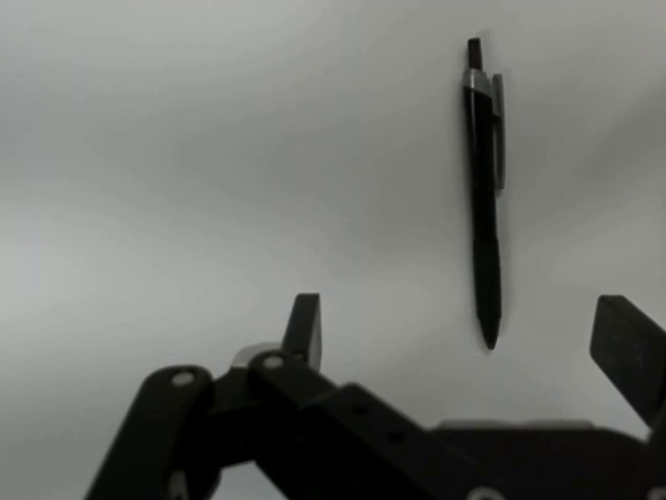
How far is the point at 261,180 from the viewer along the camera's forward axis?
0.223 metres

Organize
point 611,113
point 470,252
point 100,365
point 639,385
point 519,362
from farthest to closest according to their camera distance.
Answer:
point 100,365 → point 519,362 → point 470,252 → point 611,113 → point 639,385

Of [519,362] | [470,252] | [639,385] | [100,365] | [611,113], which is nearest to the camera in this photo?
[639,385]

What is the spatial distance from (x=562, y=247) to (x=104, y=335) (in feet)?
0.757

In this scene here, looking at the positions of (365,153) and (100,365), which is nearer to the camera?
(365,153)

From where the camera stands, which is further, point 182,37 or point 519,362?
point 519,362

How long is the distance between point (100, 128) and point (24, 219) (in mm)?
63

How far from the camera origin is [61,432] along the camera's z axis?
1.016 ft

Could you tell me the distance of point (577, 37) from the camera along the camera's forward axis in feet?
0.602

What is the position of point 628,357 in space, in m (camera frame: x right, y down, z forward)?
(0.081, 0.029, 0.134)

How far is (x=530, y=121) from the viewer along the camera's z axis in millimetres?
199

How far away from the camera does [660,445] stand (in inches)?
3.07

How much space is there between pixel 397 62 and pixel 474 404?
0.179 m

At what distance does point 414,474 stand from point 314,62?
0.538 ft

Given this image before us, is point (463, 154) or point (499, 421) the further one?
point (499, 421)

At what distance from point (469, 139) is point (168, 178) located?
0.130 meters

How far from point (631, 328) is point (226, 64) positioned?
16.9 centimetres

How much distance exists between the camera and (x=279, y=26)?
0.193 metres

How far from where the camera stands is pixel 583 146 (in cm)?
20.1

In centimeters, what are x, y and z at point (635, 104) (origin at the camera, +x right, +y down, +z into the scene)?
(11.8, -5.7, 19.2)

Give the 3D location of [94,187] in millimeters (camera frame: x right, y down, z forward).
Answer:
(-106, -28, 233)

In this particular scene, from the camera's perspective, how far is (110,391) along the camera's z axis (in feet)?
0.952

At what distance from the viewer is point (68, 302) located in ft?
0.868
